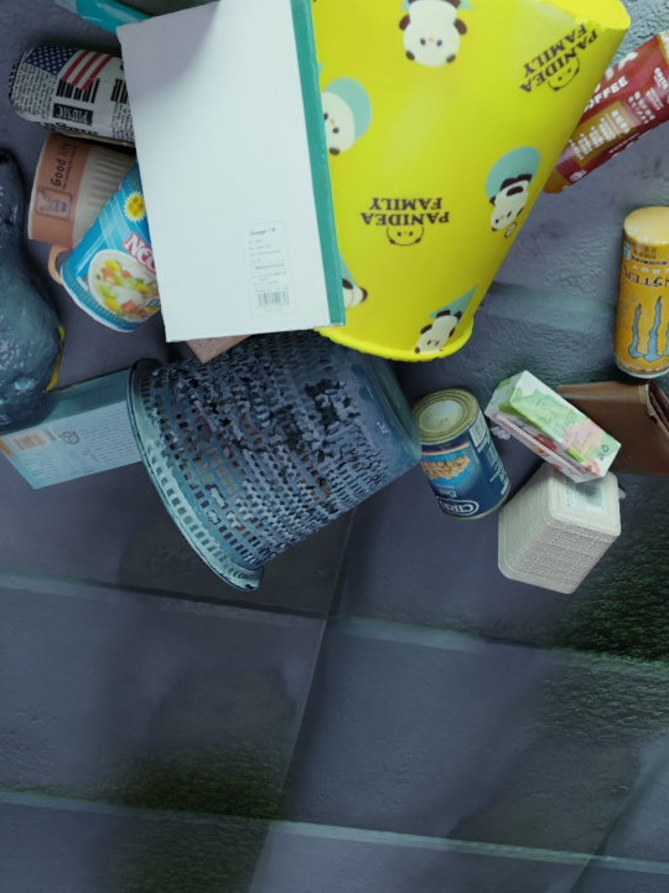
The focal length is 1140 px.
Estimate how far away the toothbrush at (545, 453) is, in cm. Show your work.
Edge pixels: (489, 431), (594, 482)
True size across the line of sight ≈ 11.8 cm
Apparent size = √((594 − 489)² + (482 − 431)²) = 117 px
Distance = focal length × true size / apparent size = 1140 × 11.8 / 117 = 115.0 cm
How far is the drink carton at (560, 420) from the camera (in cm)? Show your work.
Edge pixels: (496, 386), (609, 469)
True size across the line of sight ≈ 13.2 cm
Apparent size = √((609 − 496)² + (469 − 386)²) = 140 px
Distance = focal length × true size / apparent size = 1140 × 13.2 / 140 = 107.5 cm
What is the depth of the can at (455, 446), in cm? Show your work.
Edge pixels: (433, 392), (482, 517)
True size across the line of sight ≈ 13.0 cm
Apparent size = √((482 − 433)² + (517 − 392)²) = 134 px
Distance = focal length × true size / apparent size = 1140 × 13.0 / 134 = 110.6 cm
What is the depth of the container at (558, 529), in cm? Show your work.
Edge pixels: (547, 463), (547, 590)
True size across the line of sight ≈ 12.8 cm
Apparent size = 590 − 463 = 127 px
Distance = focal length × true size / apparent size = 1140 × 12.8 / 127 = 114.9 cm
